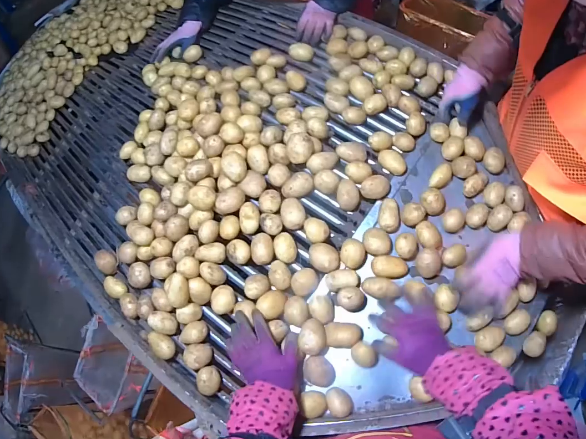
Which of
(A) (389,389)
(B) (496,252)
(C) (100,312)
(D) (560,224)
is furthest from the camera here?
(C) (100,312)

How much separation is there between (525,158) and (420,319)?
36.3 centimetres

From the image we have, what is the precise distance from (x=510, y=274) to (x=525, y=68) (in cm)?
35.2

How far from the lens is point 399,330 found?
1.735ft

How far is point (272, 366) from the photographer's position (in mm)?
544

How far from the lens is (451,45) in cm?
93.8

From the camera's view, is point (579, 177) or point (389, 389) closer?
point (579, 177)

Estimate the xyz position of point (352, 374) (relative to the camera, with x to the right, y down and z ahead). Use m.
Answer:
(0.106, 0.290, 0.584)

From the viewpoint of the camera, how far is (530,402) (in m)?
0.30

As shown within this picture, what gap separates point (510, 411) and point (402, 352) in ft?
0.74

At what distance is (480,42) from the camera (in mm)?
544

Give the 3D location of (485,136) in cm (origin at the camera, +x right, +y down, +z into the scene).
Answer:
(44.2, -20.4, 69.2)

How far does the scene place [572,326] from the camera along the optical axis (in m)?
0.60

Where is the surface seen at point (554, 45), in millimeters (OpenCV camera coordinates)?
(337, -248, 313)

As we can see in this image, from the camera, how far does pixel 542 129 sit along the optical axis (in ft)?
1.35

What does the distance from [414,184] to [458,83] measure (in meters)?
0.24

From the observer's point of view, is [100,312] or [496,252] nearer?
[496,252]

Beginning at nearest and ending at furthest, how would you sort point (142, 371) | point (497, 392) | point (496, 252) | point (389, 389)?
point (497, 392) → point (496, 252) → point (389, 389) → point (142, 371)

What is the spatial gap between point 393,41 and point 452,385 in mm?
798

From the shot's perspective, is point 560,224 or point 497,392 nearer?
point 497,392

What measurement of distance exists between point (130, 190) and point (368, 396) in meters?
0.72

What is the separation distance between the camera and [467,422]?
1.215 feet

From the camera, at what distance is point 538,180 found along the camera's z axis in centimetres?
45.7
